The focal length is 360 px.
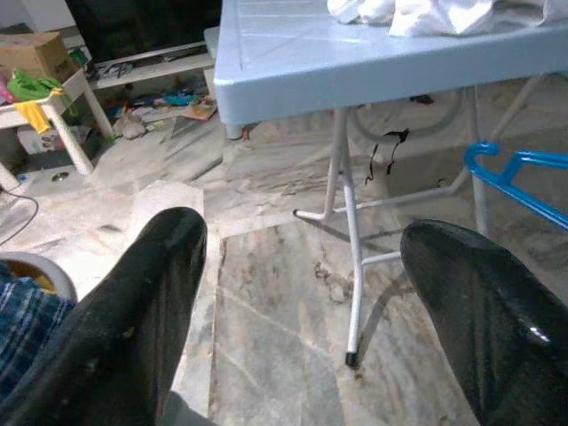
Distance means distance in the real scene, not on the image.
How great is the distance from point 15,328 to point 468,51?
433 mm

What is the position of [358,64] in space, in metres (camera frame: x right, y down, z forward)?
(0.065, -0.136, 0.330)

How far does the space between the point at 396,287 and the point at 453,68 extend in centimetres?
79.1

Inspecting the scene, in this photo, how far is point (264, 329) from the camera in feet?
3.26

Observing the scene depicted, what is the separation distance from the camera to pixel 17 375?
241 mm

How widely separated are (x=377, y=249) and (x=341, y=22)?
807mm

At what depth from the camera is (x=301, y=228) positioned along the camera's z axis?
1.28 metres

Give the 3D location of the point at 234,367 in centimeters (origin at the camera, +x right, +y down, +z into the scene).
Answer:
(-13.1, 39.3, 92.3)

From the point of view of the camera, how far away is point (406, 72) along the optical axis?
0.34m

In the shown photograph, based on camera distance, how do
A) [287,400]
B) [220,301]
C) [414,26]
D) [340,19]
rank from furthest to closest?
[220,301], [287,400], [340,19], [414,26]

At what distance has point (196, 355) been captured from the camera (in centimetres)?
96.4

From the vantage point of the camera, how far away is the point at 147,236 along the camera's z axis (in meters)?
0.08

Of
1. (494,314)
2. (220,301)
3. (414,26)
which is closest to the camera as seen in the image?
(494,314)

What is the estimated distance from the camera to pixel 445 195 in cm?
127.9

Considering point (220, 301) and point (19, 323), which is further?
point (220, 301)

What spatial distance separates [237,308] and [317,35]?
82.3cm

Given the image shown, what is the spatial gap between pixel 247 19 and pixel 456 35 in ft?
1.20

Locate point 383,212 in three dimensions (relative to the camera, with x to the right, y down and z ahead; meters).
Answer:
(0.341, -0.004, 1.270)

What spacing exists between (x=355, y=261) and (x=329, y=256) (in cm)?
23.5

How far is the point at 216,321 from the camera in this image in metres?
1.04

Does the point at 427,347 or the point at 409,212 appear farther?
the point at 409,212

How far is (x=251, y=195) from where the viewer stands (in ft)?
4.83

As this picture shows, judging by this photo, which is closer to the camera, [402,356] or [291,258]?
[402,356]
